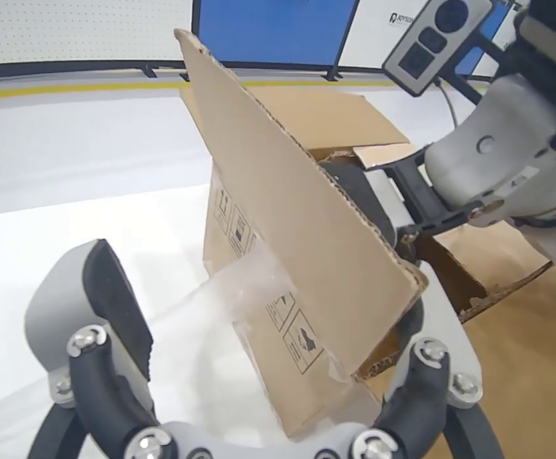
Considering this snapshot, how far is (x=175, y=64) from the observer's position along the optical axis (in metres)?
2.304

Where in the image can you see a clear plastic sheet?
(222,300)

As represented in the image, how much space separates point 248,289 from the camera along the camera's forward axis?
0.766ft

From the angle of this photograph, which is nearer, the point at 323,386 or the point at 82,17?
the point at 323,386

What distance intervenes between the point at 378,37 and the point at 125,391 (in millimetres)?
3937

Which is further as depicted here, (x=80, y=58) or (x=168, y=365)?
(x=80, y=58)

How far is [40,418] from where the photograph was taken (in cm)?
24.6

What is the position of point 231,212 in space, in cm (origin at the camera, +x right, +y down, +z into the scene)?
(-4.3, -1.6, 28.5)

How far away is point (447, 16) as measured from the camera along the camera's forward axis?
0.190 meters

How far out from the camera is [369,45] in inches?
129.51

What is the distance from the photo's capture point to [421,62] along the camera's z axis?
0.669ft

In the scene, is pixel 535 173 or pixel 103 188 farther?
pixel 103 188

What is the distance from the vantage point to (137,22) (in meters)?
1.980

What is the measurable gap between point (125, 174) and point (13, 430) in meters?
1.355

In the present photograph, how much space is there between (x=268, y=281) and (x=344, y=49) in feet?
11.508

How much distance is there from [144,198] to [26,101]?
6.066 feet

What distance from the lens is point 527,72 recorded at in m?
0.130

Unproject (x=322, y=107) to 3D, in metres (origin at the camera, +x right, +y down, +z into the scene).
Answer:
(0.062, -0.169, 0.440)
